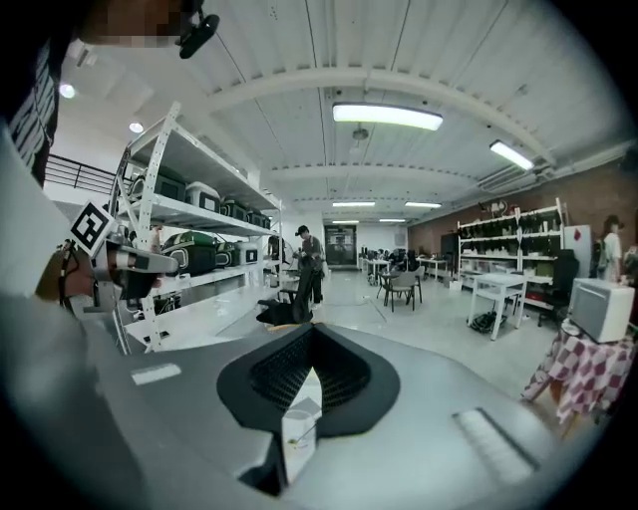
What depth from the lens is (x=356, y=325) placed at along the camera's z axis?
213.5cm

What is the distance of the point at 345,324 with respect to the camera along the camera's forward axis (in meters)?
2.19

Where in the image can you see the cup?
(296, 429)

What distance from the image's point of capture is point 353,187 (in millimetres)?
3797

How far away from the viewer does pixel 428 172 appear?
258.5 centimetres

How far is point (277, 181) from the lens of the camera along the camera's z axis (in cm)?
335.5

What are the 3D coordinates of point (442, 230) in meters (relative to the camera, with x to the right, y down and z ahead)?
(4.024, -0.655, 3.993)

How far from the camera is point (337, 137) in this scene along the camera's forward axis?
1971 mm

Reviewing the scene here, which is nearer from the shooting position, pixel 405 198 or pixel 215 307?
pixel 215 307

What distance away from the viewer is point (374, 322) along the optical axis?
2.17 m

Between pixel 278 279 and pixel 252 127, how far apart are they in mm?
2308

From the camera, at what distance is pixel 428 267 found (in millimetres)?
4838

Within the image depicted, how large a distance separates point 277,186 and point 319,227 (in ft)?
6.51

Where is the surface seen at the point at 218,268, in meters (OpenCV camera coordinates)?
(-0.851, 0.152, 1.172)

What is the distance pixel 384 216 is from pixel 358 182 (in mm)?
1813

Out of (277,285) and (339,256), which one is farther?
(339,256)

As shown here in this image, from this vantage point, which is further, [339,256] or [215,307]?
[339,256]

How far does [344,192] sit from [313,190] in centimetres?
88.8
